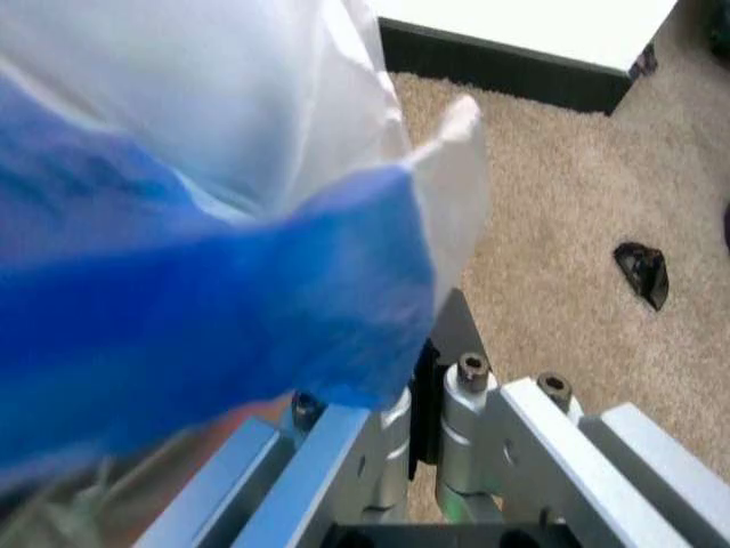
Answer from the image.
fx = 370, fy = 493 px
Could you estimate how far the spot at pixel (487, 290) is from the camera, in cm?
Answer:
About 37.6cm from the camera.
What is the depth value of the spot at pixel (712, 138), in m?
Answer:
Looks like 0.527m.
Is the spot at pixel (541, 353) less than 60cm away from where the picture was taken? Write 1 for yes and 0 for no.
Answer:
1
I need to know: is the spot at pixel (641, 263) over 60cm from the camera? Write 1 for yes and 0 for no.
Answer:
0
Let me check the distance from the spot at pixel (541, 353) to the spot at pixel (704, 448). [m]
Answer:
About 0.165m.
